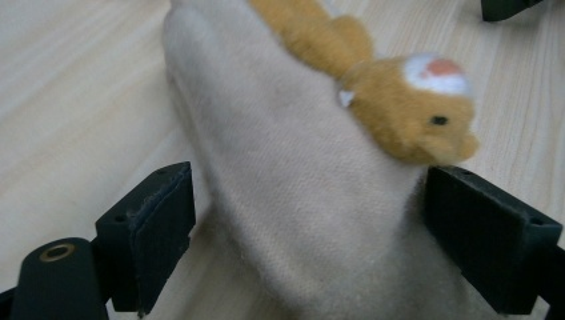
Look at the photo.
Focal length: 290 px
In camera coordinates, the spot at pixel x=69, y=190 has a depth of 11.0 cm.
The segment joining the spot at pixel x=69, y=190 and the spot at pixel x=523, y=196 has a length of 19.3 cm.
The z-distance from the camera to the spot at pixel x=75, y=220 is 10.5 cm.
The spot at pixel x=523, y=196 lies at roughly 13.1 cm from the camera.
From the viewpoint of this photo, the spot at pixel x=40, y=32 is 13.9 cm away.
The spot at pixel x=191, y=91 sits 11.2 cm from the camera.
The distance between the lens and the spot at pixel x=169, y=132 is 12.5 cm.
